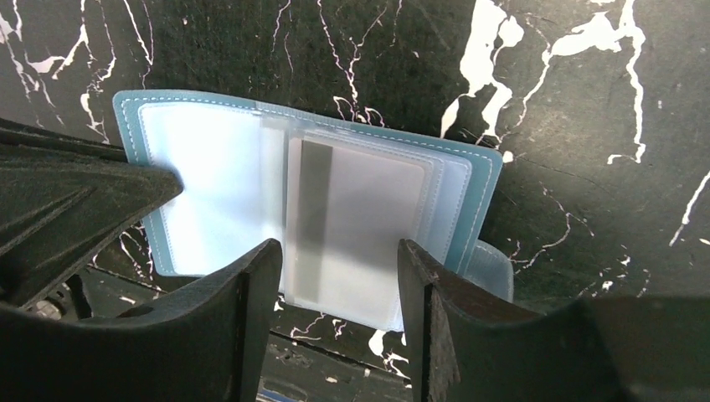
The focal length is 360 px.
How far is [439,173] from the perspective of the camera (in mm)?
137

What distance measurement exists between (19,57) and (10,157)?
84 millimetres

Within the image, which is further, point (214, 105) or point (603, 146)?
point (214, 105)

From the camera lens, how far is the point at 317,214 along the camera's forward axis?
0.527ft

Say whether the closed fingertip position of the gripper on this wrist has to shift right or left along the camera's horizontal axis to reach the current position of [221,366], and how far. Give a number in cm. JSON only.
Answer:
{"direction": "left", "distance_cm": 2.2}

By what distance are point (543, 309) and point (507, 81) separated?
0.106m

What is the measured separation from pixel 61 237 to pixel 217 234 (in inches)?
2.47

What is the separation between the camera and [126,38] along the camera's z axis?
0.497ft

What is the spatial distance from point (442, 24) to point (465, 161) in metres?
0.048

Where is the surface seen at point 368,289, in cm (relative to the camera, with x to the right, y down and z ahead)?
(0.6, 4.0, 17.1)

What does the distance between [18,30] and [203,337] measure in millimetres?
184

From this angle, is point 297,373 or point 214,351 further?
point 297,373

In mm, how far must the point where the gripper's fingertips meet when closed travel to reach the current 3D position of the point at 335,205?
19

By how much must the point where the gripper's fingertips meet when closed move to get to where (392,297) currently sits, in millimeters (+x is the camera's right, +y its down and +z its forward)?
(25, 26, 21)

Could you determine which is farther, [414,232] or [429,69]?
[414,232]

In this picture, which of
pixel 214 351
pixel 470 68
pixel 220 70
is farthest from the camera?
pixel 220 70

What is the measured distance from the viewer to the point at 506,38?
119 millimetres

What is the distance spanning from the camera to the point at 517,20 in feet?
0.378

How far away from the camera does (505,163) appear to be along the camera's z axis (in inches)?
5.45

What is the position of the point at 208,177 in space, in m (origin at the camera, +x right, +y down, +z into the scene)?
(-0.068, -0.013, 0.167)

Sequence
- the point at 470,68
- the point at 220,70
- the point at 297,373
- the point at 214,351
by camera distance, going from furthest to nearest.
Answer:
the point at 297,373 > the point at 220,70 > the point at 470,68 > the point at 214,351

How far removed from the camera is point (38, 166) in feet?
0.411

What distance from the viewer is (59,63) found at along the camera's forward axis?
0.543 ft

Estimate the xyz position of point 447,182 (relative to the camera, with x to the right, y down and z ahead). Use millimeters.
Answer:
(35, -9, 138)

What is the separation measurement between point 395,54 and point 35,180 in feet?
0.444

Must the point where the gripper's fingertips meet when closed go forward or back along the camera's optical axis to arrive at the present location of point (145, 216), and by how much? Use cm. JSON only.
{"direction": "forward", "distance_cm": 2.6}

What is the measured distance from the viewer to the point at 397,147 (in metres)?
0.139
